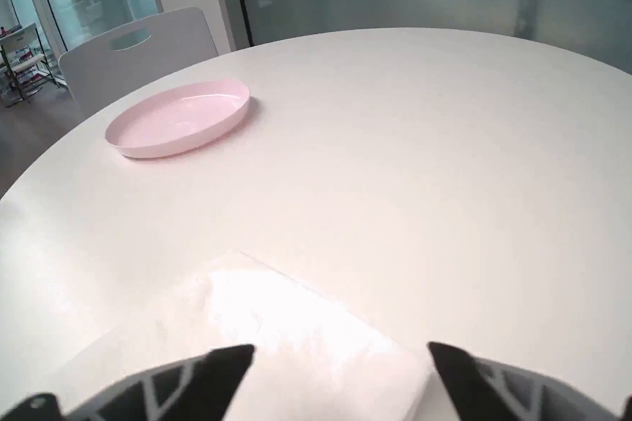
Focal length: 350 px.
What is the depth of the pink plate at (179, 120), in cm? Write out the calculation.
Actual size ≈ 18.4 cm
Edge pixels: (109, 142), (249, 96)
Size in the image = √((249 − 109)² + (142 − 96)²) = 147 px
Depth = focal length × actual size ÷ size in the image = 350 × 18.4 ÷ 147 = 43.8 cm
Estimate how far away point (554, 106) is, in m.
0.37
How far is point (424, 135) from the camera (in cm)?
34.5
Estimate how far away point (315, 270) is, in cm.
23.3
